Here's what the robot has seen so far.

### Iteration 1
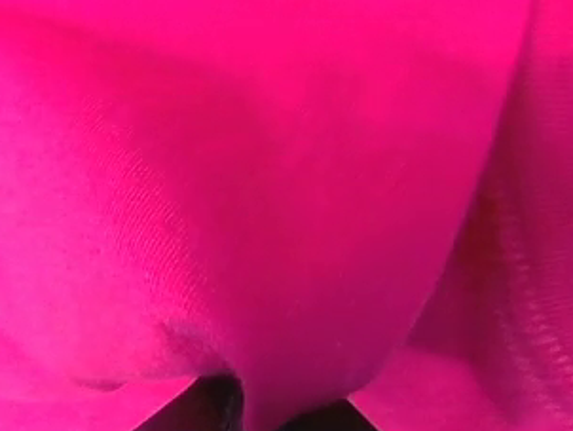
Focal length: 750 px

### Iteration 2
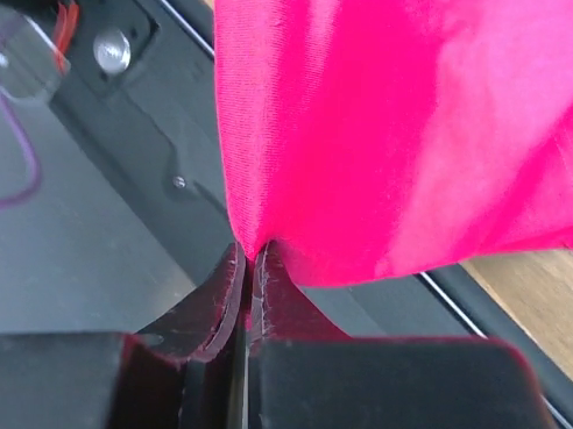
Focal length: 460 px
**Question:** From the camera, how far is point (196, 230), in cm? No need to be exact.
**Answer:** about 33 cm

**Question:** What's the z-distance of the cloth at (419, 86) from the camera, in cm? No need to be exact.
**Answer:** about 23 cm

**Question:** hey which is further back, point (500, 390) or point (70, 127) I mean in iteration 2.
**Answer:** point (70, 127)

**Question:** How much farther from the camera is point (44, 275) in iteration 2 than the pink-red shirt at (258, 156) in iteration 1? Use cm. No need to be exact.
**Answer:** 26 cm

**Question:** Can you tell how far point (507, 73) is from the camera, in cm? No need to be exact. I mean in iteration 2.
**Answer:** about 23 cm

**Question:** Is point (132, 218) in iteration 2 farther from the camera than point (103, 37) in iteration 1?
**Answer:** yes

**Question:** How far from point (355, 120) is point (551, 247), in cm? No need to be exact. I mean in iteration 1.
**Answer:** about 4 cm

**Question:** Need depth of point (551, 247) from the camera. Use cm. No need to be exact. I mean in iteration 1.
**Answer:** about 13 cm

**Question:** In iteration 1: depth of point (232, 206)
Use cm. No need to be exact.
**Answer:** about 12 cm

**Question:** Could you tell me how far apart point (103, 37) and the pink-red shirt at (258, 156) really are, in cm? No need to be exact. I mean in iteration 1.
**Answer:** about 4 cm

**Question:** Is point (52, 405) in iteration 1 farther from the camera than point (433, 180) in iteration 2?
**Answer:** no

